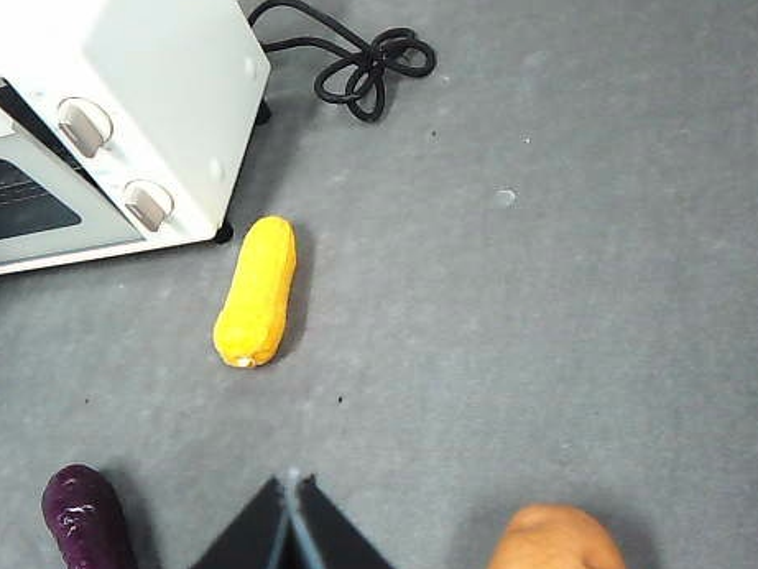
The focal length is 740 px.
In the frame, which way do you look from the small bumpy yellow fruit at (252, 321) to find the purple eggplant: down or up?
Answer:
down
Seen in this image, does the purple eggplant lie left or right of the gripper?
Answer:
left
Would a rightward motion of the gripper carry it toward the small bumpy yellow fruit at (252, 321)? Answer yes or no.
Answer:
no
Determine whether a 70 centimeters forward translation of the gripper leaves the fingertips short of the point level with the small bumpy yellow fruit at (252, 321). Answer yes or no.
Answer:
no
